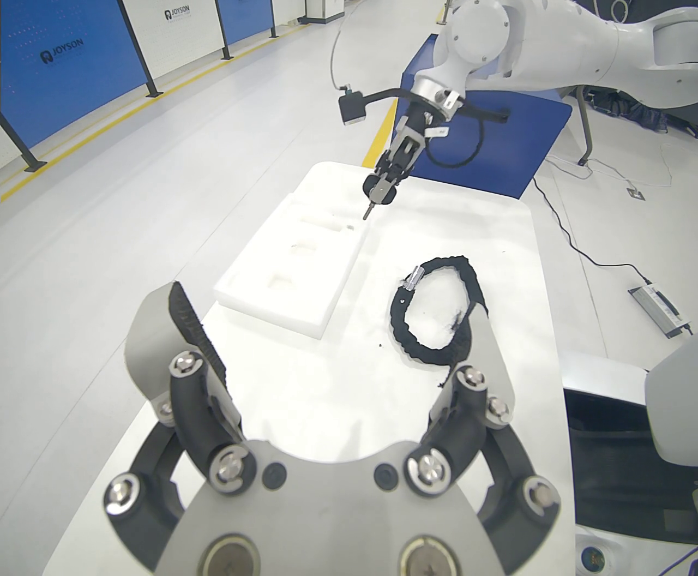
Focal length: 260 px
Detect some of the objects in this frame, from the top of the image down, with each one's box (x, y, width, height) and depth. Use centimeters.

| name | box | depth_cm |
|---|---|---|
| white partition panel | [124, 0, 99, 78] | 261.7 |
| blue partition panel | [219, 0, 54, 44] | 342.0 |
| white partition panel | [272, 0, 34, 26] | 423.1 |
| blue partition panel | [401, 34, 170, 164] | 65.6 |
| white foam block | [214, 194, 154, 145] | 47.7 |

